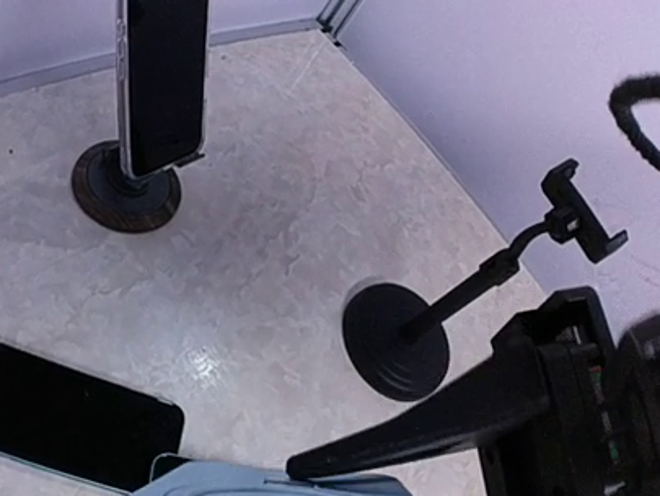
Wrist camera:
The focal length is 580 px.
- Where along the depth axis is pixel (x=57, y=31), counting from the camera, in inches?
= 18.2
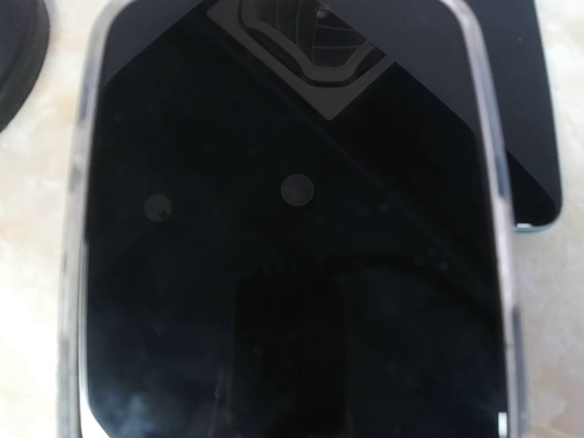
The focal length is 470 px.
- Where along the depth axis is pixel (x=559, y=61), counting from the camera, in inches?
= 7.0
